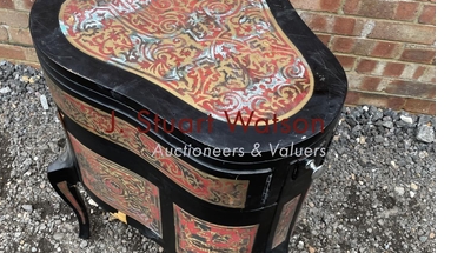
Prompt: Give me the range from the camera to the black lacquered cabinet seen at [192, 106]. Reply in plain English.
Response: About 1.08 m from the camera.

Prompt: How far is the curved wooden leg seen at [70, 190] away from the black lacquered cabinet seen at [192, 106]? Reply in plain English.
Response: Somewhere around 0.49 m.

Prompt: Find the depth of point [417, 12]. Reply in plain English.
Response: Estimated at 1.68 m.

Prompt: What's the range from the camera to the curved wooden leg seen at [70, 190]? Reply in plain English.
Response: Around 1.46 m.

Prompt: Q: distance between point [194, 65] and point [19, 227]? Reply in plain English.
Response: 0.72 m or so.

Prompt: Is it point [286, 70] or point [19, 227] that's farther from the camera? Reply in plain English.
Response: Point [19, 227] is the more distant one.

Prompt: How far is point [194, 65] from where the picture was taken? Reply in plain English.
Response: 1.13 m, roughly.

